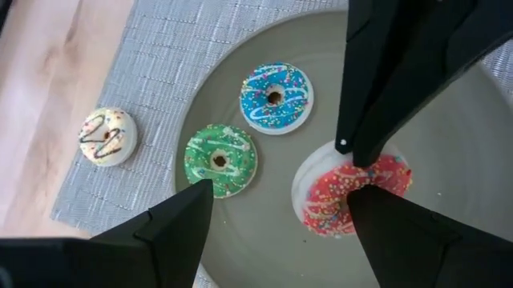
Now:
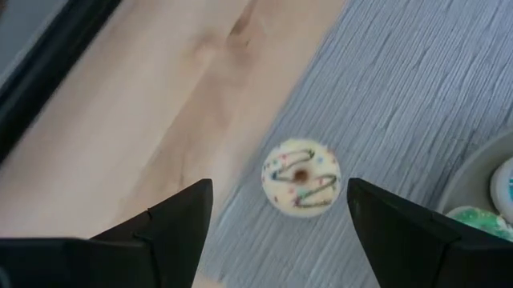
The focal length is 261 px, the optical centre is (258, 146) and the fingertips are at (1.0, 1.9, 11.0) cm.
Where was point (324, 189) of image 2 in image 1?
[112, 140]
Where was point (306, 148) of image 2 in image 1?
[99, 114]
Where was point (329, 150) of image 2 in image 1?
[118, 110]
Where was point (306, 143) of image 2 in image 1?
[101, 110]
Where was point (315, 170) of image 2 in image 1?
[109, 128]
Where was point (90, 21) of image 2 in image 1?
out of view
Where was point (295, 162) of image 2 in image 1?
[97, 127]
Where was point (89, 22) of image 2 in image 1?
out of view
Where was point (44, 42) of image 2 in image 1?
out of view
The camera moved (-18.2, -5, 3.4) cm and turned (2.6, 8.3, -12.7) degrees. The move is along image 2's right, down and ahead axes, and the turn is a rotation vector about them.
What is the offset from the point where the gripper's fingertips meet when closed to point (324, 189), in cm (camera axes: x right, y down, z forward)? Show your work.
In image 1: (112, 140)
Lens distortion: small
Without the rotation = (112, 140) rotated by (-2.6, -8.3, 12.7) degrees = (63, 112)
Shift in x = 63 - 324 = -261 px
Pixels from centre = 63 - 258 = -195 px
Depth = (focal length * move right - pixels from centre * move ahead) / shift = (261 * (-18.2) - (-195) * 3.4) / (-261) = (-4750.2 - (-663)) / (-261) = -4087.2 / (-261) = 15.7 cm
Right of the camera = (x - centre x) * depth / focal length = (324 - 258) * 15.7 / 261 = 4.0 cm
Down from the camera = (y - centre y) * depth / focal length = (189 - 146) * 15.7 / 261 = 2.6 cm
Offset = (right, down, depth) - fingertips = (4.0, 2.6, 15.7) - (1.0, 1.9, 11.0) = (3.0, 0.7, 4.7) cm
Would the fingertips close on that exact spot? no
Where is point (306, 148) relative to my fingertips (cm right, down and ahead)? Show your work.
In image 1: (99, 114)
Lens distortion: small
Without the rotation = (99, 114) rotated by (-2.6, -8.3, 12.7) degrees = (55, 81)
Shift in x = 55 - 306 = -251 px
Pixels from centre = 55 - 258 = -203 px
Depth = (focal length * move right - pixels from centre * move ahead) / shift = (261 * (-18.2) - (-203) * 3.4) / (-251) = (-4750.2 - (-690.2)) / (-251) = -4060 / (-251) = 16.2 cm
Right of the camera = (x - centre x) * depth / focal length = (306 - 258) * 16.2 / 261 = 3.0 cm
Down from the camera = (y - centre y) * depth / focal length = (148 - 146) * 16.2 / 261 = 0.1 cm
Offset = (right, down, depth) - fingertips = (3.0, 0.1, 16.2) - (1.0, 1.9, 11.0) = (2.0, -1.8, 5.2) cm
Would the fingertips close on that exact spot? no
